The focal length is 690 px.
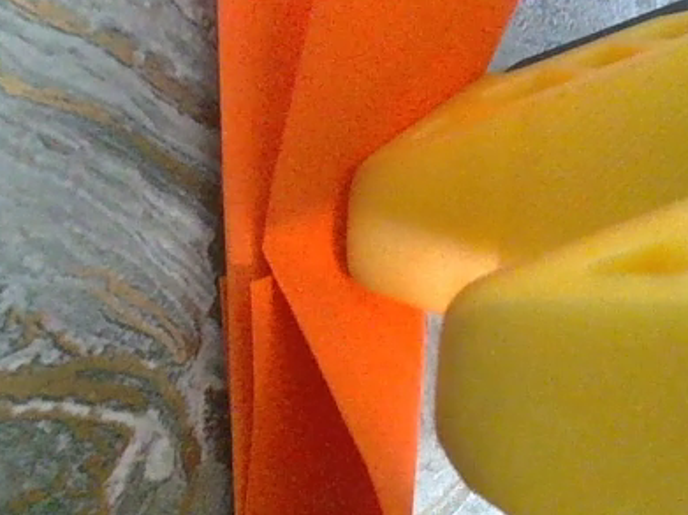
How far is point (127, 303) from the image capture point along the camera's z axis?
0.07m

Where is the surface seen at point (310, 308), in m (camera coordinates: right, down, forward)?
(-0.004, 0.006, 0.083)

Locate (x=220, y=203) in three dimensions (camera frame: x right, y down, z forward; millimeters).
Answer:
(-13, -6, 76)

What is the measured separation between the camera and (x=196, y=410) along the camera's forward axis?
0.07 meters

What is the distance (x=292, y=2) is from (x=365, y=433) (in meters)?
0.05

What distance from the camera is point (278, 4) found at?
0.250ft

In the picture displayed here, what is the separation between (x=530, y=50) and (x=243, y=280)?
0.08 m

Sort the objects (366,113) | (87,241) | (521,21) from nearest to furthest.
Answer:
(87,241) → (366,113) → (521,21)

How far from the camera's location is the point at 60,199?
0.206 ft

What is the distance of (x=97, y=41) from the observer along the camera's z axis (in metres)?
0.06

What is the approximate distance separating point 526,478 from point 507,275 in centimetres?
1.4

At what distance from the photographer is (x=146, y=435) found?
71 mm

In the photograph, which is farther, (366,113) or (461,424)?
(366,113)

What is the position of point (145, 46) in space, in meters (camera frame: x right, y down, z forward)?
(-0.019, -0.020, 0.068)

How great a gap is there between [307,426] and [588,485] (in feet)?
0.15

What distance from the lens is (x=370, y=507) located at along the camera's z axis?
0.09 meters

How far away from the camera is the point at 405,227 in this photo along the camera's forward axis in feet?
0.27

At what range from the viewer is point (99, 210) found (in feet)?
0.21

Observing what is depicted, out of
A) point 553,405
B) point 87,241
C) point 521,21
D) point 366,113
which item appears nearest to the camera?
point 553,405

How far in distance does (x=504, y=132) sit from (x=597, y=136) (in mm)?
11

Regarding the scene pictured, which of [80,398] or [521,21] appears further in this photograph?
[521,21]
